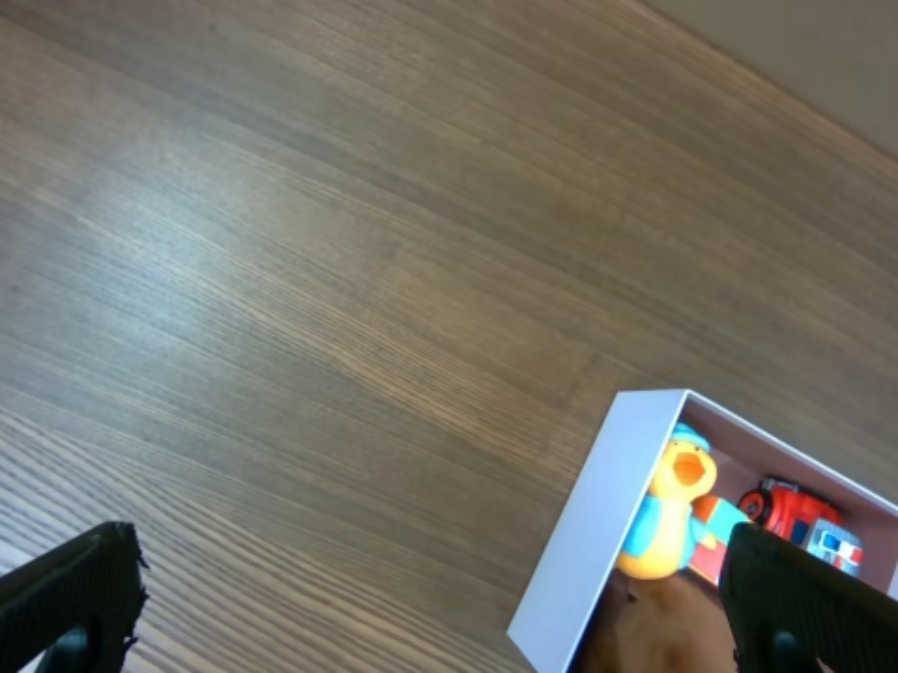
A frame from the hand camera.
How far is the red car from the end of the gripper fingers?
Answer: 41.2 centimeters
